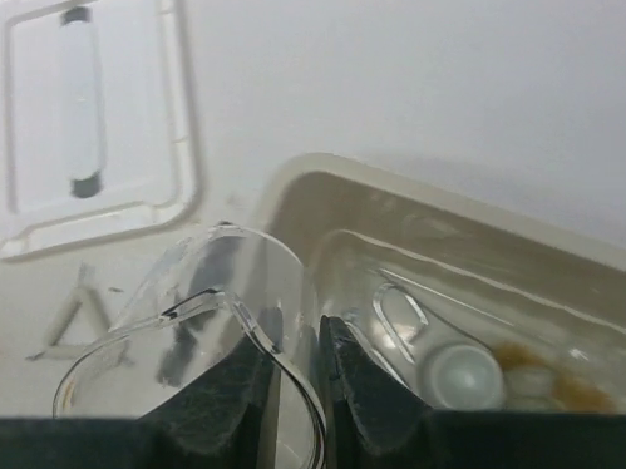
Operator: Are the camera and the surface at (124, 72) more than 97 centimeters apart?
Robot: No.
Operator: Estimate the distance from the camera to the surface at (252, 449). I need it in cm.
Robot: 7.3 centimeters.
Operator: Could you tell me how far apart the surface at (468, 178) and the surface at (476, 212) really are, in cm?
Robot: 15.8 centimeters.
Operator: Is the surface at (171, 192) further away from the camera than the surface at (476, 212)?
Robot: Yes.
